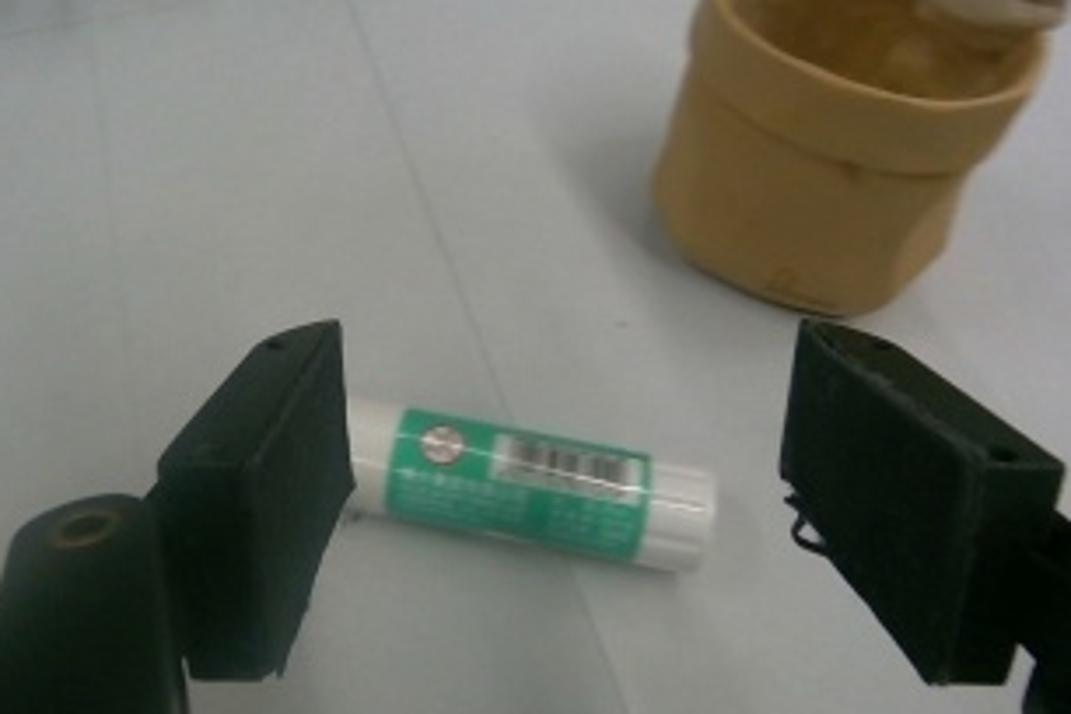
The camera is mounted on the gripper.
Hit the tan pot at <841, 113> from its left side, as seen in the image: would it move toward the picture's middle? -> no
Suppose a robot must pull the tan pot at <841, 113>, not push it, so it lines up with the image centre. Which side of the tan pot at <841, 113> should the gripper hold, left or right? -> left
